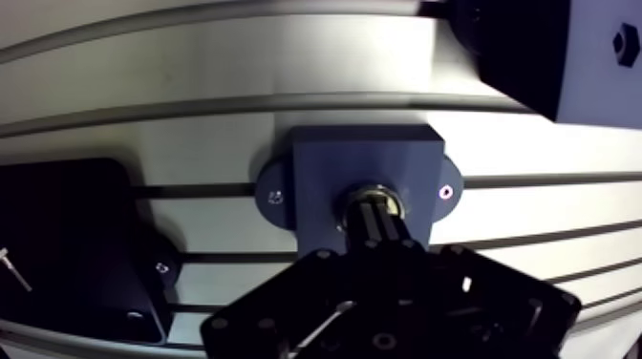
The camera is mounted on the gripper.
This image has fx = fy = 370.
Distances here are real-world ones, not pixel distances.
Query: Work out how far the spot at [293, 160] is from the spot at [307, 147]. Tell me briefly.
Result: 9mm or so.
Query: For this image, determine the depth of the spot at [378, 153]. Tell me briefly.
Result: Looks like 174mm.
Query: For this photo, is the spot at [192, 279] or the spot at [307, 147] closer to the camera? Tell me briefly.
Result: The spot at [307, 147], by the look of it.
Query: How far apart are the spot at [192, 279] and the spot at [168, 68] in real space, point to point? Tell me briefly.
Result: I'd say 143mm.
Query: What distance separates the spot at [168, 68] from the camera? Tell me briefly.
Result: 174mm from the camera.
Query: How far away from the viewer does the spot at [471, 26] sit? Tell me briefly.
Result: Roughly 158mm from the viewpoint.
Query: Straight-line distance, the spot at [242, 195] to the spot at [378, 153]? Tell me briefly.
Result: Around 85mm.
